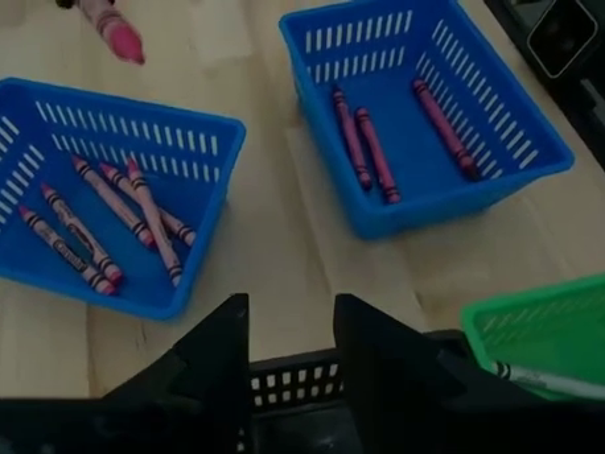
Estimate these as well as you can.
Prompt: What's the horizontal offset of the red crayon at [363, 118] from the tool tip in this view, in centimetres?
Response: 6.0 to the right

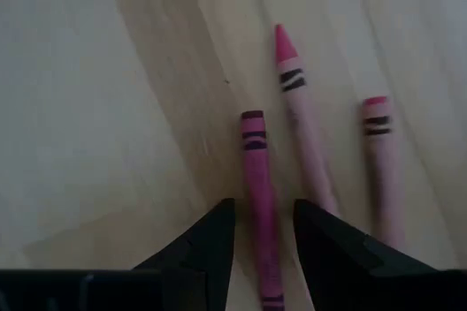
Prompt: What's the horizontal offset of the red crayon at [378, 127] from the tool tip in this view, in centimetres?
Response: 4.1 to the right

